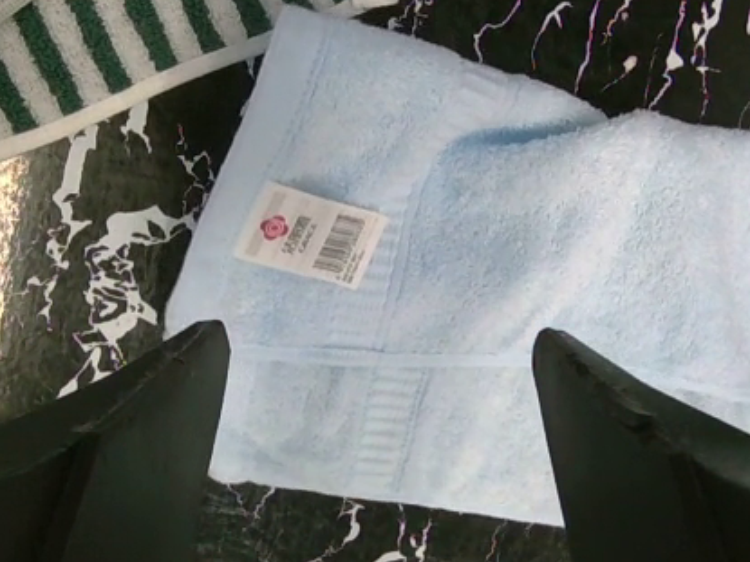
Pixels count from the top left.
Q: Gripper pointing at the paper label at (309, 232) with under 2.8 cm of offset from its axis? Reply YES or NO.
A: NO.
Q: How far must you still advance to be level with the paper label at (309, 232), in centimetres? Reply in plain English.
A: Something like 7.8 cm.
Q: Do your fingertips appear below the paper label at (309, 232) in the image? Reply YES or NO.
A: YES.
